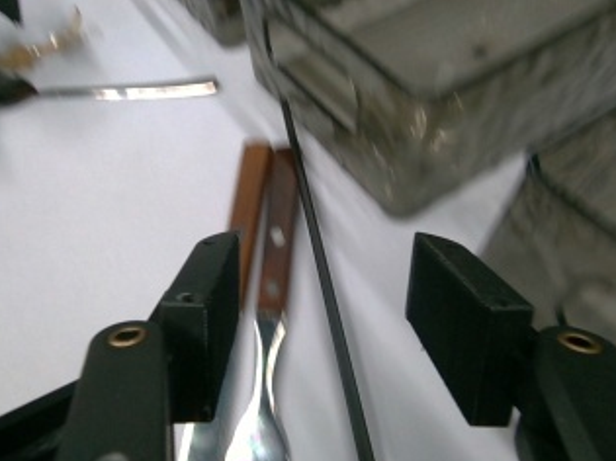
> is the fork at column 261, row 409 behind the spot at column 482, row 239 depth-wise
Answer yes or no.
no
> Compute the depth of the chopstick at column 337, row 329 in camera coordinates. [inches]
7.0 in
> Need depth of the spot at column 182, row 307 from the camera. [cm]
7.0 cm
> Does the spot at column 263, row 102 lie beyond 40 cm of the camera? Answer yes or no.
no
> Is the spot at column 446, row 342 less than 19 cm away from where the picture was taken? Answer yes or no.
yes
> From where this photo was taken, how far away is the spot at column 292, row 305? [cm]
19.0 cm
